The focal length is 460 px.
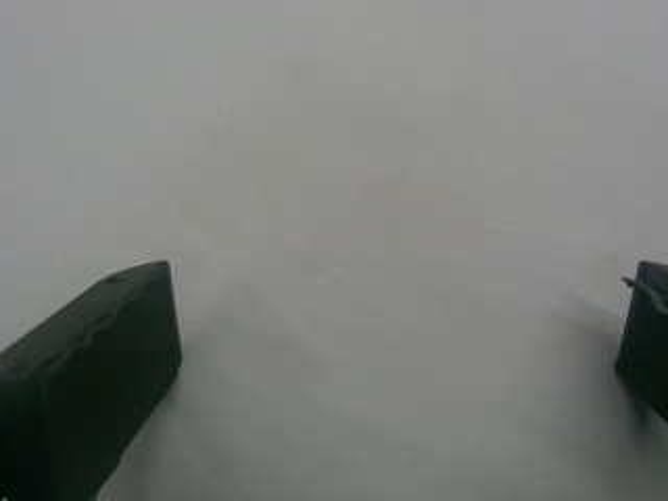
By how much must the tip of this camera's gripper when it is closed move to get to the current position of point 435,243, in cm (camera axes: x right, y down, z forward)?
(0.9, -0.8, -0.4)

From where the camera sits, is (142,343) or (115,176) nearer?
(142,343)

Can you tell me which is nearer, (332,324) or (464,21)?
(332,324)

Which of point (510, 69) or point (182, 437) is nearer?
point (182, 437)

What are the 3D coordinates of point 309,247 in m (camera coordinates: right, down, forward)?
(-0.006, -0.001, 0.109)

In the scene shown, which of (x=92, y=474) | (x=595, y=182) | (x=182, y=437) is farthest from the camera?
(x=595, y=182)

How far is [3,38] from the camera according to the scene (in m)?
0.146

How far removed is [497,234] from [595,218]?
0.084 ft

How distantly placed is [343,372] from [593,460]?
2.05 inches

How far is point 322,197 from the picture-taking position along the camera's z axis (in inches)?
4.52

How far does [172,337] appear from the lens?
87 millimetres

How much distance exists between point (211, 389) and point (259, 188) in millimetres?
50

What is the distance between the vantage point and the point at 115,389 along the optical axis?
0.067 meters

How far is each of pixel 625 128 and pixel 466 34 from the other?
0.182 ft

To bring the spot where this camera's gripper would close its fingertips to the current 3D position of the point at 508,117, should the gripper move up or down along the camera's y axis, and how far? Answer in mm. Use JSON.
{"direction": "up", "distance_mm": 44}

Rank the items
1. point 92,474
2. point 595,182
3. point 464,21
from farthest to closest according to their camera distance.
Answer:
point 464,21 > point 595,182 > point 92,474

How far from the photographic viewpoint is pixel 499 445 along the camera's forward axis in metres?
0.088

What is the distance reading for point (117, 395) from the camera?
0.067 metres

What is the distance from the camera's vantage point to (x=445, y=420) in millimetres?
90

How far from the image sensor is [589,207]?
0.361 ft

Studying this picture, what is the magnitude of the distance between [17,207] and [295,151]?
0.071m

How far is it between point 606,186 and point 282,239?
3.28 inches

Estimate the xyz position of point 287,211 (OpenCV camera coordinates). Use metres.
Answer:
(-0.011, -0.010, 0.113)

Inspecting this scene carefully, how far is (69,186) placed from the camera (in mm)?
120

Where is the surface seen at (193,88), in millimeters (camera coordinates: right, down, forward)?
(-41, -47, 133)

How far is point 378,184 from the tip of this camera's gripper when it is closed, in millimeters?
24

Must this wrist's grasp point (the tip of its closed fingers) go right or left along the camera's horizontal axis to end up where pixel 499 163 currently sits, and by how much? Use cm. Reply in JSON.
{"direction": "right", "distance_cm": 2.9}
